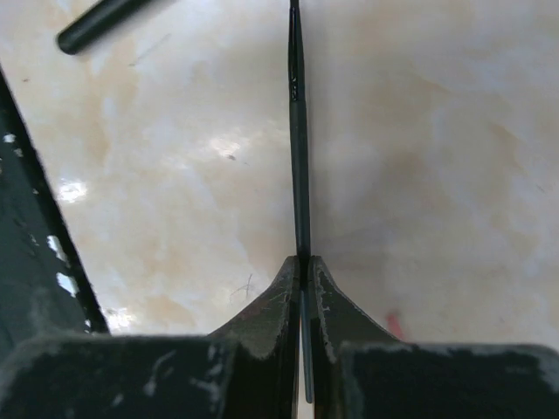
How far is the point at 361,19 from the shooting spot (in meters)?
0.130

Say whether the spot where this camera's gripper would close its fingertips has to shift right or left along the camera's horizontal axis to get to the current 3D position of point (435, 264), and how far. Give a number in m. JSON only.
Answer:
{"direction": "right", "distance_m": 0.052}

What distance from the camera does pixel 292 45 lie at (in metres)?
0.135

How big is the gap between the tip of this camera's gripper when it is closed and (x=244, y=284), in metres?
0.030

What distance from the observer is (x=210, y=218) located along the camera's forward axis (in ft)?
0.512

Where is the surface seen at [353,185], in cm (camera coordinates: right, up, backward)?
(2.9, 0.9, -14.4)

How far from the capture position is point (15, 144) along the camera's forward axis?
0.161 m

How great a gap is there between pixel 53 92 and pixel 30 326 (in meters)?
0.103

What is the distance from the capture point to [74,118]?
0.511ft

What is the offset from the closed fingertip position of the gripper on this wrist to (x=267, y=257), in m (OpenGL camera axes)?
(-0.015, 0.002, -0.008)

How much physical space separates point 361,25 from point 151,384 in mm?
133

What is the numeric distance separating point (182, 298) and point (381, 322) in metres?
0.085

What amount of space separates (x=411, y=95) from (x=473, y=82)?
22mm

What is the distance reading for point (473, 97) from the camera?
0.130 metres

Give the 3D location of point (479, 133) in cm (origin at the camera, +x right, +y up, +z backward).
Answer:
(7.3, 2.8, -13.2)

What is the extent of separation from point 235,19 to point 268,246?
0.282ft

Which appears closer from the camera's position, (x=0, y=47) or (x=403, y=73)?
(x=403, y=73)

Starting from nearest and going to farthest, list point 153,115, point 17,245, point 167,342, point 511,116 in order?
point 167,342
point 511,116
point 153,115
point 17,245

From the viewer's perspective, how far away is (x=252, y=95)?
14.2cm

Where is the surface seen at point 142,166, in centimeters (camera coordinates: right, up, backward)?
(-5.4, 1.7, -15.6)

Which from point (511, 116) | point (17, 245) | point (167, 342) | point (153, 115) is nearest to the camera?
point (167, 342)

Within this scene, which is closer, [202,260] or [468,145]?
[468,145]

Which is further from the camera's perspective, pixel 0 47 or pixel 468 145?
pixel 0 47

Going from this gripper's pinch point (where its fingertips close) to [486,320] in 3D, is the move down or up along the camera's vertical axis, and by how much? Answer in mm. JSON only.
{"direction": "down", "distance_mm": 25}

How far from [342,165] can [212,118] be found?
0.053m

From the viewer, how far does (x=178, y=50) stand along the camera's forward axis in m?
0.143

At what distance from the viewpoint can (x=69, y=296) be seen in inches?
6.80
